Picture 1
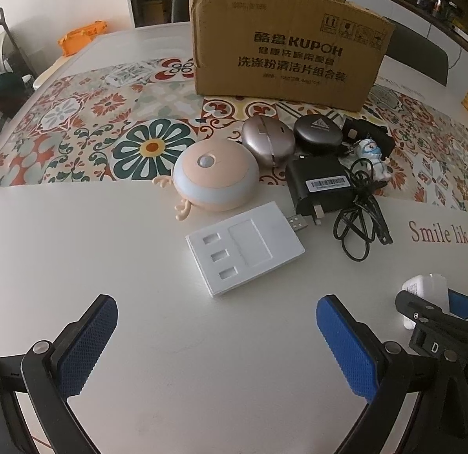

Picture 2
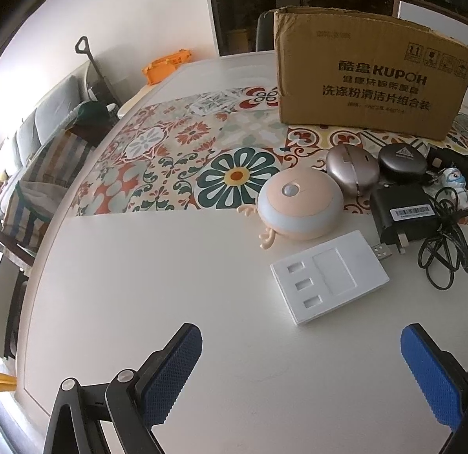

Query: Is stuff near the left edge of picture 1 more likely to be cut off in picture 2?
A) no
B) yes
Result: A
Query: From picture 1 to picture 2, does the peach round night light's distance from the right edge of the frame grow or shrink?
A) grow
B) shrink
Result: B
